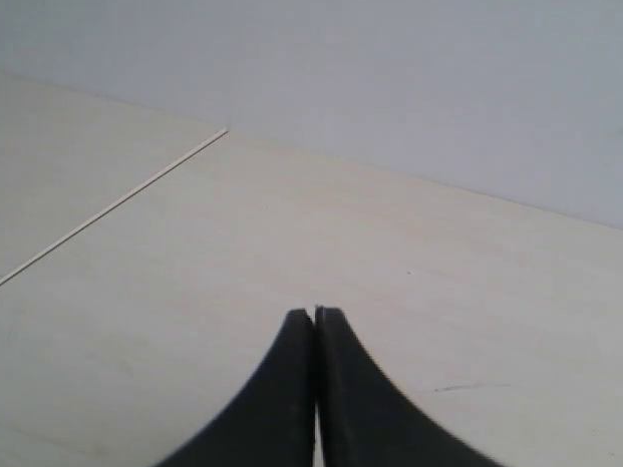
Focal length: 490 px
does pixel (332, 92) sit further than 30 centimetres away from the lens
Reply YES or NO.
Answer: YES
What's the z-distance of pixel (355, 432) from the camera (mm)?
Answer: Somewhere near 69 millimetres.
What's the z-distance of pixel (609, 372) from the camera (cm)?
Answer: The depth is 41.2 centimetres.
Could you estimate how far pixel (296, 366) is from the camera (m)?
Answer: Somewhere near 0.089 metres.
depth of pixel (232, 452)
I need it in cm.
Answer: Maybe 6.5 centimetres.
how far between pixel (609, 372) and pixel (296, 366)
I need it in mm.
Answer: I get 414 millimetres.
